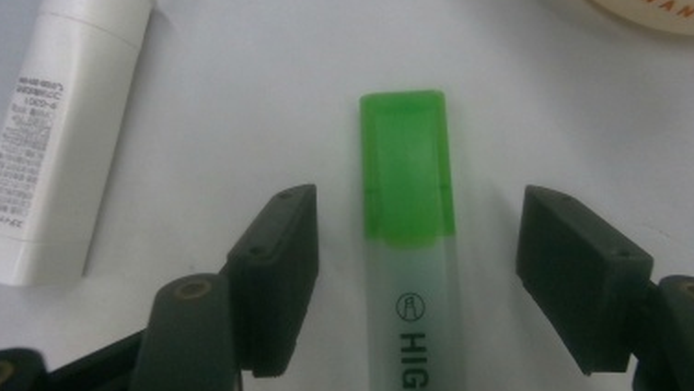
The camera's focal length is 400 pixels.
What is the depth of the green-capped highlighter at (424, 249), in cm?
10.4
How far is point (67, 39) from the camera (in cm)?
10.4
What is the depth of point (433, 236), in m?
0.10
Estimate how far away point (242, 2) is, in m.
0.13
